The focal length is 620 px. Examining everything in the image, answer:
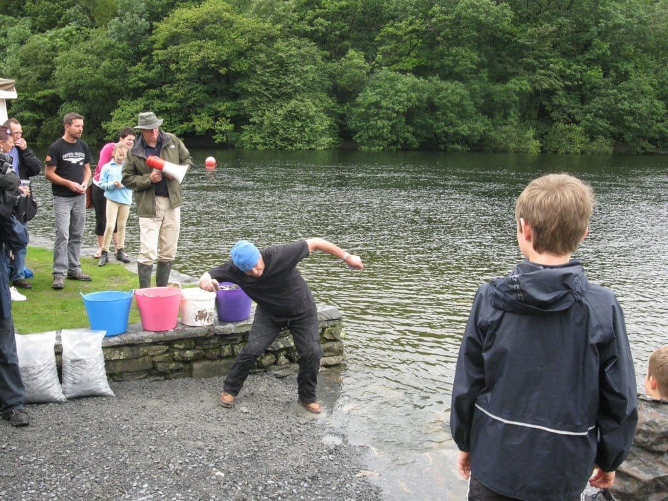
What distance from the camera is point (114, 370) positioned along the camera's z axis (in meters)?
6.01

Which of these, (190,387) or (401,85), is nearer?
(190,387)

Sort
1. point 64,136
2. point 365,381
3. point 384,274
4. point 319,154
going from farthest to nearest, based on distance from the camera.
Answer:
1. point 319,154
2. point 384,274
3. point 64,136
4. point 365,381

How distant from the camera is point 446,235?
14.9 m

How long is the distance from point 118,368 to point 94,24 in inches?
2135

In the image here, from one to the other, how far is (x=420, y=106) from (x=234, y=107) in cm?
1369

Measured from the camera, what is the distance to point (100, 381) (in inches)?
224

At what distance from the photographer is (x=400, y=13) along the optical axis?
49531 mm

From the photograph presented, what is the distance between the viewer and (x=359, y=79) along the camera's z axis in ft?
152

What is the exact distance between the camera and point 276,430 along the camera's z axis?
5371mm

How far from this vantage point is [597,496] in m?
4.06

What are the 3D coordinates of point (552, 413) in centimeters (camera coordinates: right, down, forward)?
(86, 64, 244)

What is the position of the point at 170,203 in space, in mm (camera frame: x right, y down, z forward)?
(-1971, -563, 7426)

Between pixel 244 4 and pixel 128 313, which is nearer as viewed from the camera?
pixel 128 313

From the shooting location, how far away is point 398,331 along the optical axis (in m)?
8.37

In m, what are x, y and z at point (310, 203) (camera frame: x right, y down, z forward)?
(-0.72, -1.48, 19.27)

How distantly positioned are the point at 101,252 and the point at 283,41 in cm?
3916

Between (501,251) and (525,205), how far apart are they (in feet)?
36.5

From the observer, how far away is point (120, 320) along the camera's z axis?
5980mm

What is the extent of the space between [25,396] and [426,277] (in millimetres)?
7129

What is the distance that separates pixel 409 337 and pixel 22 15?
62.7 m

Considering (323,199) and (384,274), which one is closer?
(384,274)

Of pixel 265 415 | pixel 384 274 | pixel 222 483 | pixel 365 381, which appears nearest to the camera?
pixel 222 483
